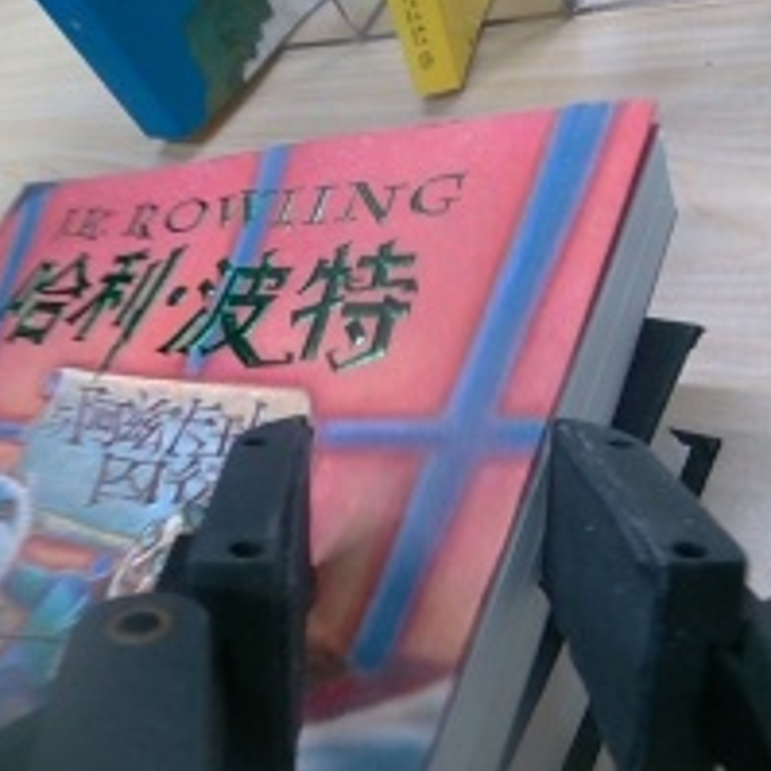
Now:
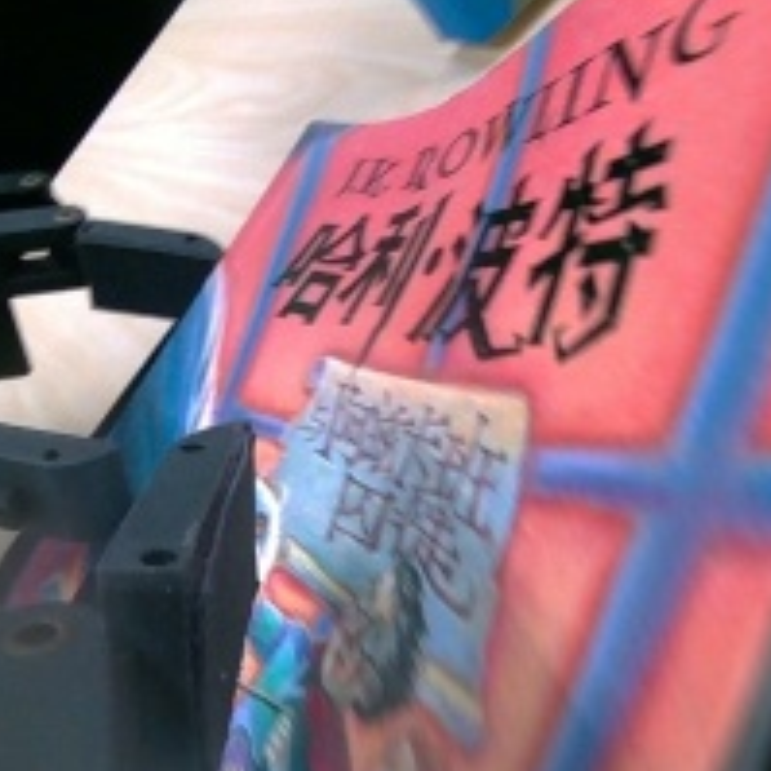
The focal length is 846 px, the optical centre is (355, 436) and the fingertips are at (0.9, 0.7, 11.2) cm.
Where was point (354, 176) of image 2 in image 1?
[68, 222]
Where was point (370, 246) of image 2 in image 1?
[95, 278]
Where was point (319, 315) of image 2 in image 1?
[48, 336]
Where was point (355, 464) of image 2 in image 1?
[114, 445]
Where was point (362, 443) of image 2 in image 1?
[118, 429]
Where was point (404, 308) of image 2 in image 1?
[148, 328]
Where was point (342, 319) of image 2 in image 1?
[75, 337]
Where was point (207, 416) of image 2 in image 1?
out of view
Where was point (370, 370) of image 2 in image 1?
[116, 374]
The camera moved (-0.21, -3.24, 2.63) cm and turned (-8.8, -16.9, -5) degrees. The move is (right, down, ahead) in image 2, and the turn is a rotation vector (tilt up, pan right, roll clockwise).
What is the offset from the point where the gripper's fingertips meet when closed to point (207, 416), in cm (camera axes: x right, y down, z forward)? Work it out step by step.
Match in image 1: out of view, so can't triangulate
Estimated depth ≈ 17.2 cm
Right of the camera = (x - centre x) × depth / focal length = (207 - 355) × 17.2 / 846 = -3.0 cm
Down from the camera = (y - centre y) × depth / focal length = (416 - 436) × 17.2 / 846 = -0.4 cm
From the fingertips = (right, down, depth) - fingertips = (-3.0, -0.4, 17.2) - (0.9, 0.7, 11.2) = (-3.9, -1.1, 6.0) cm
If I closed now, would that point be between the fingertips? no
